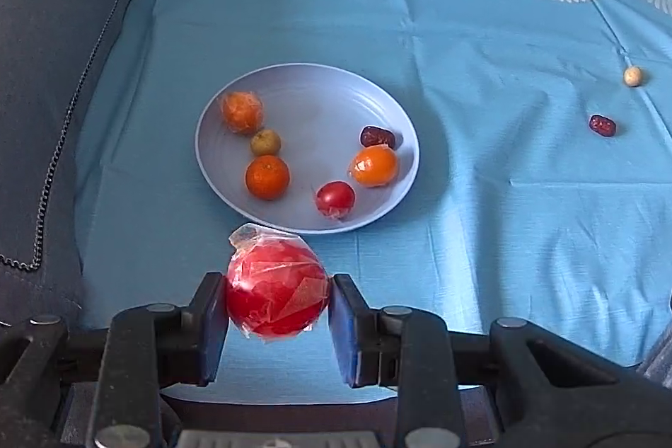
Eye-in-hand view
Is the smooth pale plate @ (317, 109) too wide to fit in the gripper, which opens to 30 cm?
No.
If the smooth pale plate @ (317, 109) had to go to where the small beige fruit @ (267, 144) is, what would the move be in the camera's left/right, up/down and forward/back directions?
Left by 4.8 cm, then down by 3.5 cm, then back by 4.9 cm.
